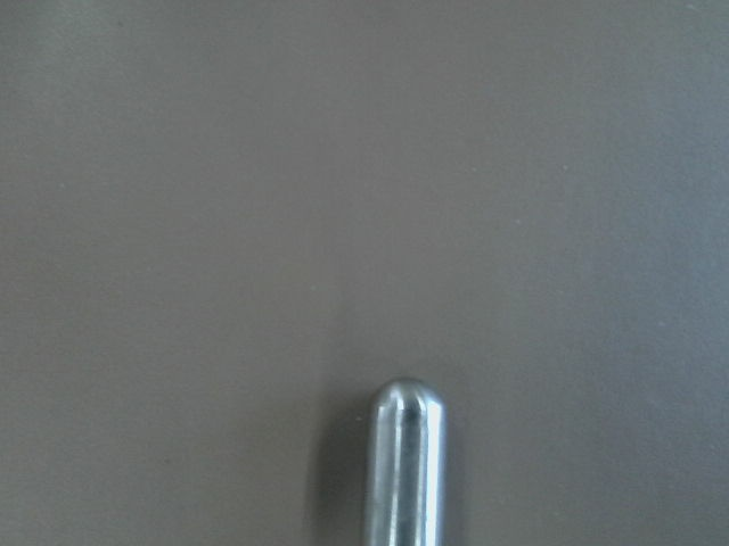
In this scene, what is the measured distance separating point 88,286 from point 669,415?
201mm

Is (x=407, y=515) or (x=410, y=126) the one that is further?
(x=410, y=126)

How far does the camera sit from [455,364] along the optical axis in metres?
0.18

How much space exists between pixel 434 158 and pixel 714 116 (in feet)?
0.36

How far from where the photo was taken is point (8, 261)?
0.17 metres

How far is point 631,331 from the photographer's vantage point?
185mm

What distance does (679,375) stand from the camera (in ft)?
0.61

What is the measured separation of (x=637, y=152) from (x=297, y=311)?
0.14m

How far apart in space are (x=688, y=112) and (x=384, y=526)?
0.602 feet

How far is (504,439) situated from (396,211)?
0.09 metres

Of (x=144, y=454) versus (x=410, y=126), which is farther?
(x=410, y=126)

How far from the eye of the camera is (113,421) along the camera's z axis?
0.17m

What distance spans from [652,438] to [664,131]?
11.1cm

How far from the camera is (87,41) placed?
18.5 cm

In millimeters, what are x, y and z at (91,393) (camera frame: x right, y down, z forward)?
(-88, 38, 170)

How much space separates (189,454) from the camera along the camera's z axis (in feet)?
0.56

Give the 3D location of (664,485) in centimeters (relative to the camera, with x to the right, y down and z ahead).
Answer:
(10.2, 7.1, 18.0)

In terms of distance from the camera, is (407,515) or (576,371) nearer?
(407,515)

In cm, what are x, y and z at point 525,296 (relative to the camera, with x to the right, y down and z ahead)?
(5.6, 0.7, 18.4)

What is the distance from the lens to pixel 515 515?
0.573 ft

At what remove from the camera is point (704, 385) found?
185 millimetres
